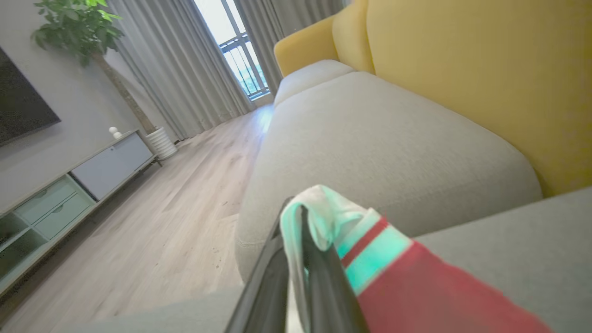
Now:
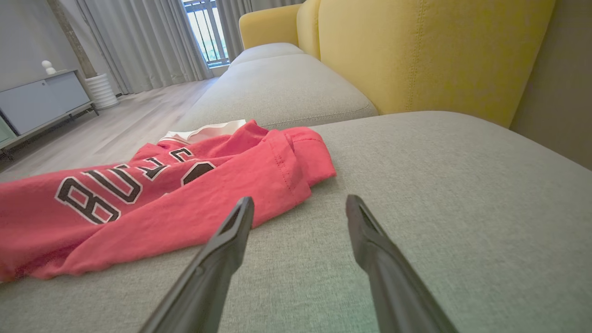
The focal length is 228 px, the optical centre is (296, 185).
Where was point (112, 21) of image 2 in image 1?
[161, 77]
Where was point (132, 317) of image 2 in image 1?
out of view
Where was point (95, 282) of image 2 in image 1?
out of view
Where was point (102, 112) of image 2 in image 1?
[165, 162]
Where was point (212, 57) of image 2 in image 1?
[252, 89]
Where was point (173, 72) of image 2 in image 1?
[219, 112]
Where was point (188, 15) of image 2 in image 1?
[225, 55]
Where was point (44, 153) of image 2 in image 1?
[121, 214]
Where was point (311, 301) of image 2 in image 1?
out of view
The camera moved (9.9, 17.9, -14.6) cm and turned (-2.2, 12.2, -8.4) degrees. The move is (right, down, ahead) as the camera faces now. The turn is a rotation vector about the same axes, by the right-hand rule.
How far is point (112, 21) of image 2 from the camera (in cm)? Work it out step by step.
Same point in image 1: (161, 77)
Lens distortion: too large to triangulate
Depth ≈ 280.6 cm
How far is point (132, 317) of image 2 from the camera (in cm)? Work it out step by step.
Same point in image 1: out of view, so can't triangulate
Depth ≈ 14.8 cm
